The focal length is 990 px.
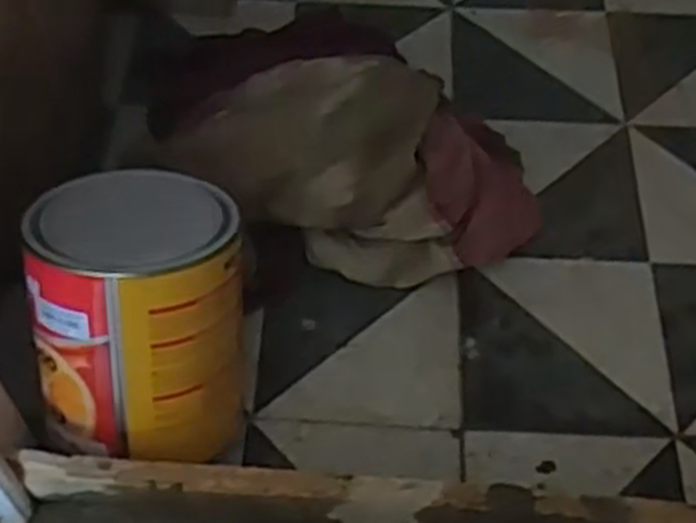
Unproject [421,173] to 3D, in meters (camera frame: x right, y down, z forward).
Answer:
(0.043, -0.052, 0.586)

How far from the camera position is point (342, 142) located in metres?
0.59

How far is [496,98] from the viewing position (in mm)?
746

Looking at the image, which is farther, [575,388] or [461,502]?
[575,388]

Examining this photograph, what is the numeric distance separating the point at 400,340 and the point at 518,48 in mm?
288

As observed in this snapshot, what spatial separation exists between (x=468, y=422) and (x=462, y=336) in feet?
0.19

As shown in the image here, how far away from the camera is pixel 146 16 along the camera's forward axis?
2.596ft

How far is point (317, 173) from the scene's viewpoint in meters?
0.58

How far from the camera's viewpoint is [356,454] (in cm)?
56.9

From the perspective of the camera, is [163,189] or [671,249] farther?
[671,249]

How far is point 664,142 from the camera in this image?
0.71 meters

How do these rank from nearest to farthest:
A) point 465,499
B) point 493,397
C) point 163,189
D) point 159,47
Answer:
point 465,499 → point 163,189 → point 493,397 → point 159,47

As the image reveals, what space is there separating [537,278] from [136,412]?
28.5cm

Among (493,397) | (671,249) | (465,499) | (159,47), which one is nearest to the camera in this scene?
(465,499)

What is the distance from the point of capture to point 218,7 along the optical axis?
77.9 centimetres

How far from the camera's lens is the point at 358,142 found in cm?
58.8

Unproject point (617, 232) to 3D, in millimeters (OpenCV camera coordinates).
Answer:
(183, -20, 674)

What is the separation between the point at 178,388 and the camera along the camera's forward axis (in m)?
0.49

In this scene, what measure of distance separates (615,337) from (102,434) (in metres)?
0.32

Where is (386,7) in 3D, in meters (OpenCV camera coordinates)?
(0.032, -0.208, 0.811)

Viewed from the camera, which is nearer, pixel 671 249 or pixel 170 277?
pixel 170 277

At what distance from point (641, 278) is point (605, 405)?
0.344 ft

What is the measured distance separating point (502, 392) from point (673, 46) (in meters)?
0.35
